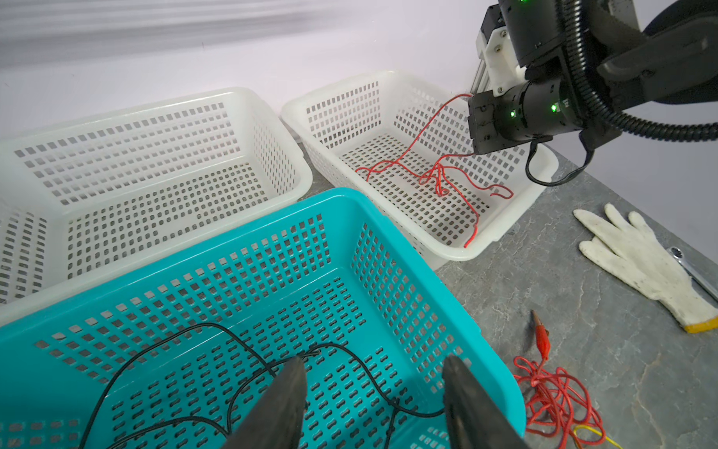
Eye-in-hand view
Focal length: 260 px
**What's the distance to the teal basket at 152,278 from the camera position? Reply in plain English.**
Approximately 23.9 cm.

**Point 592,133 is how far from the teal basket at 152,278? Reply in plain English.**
I get 38.6 cm.

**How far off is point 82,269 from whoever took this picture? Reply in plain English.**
Close to 34.8 cm.

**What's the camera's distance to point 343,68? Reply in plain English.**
The camera is 51.9 cm from point 343,68.

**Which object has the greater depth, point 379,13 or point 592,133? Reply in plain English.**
That's point 379,13.

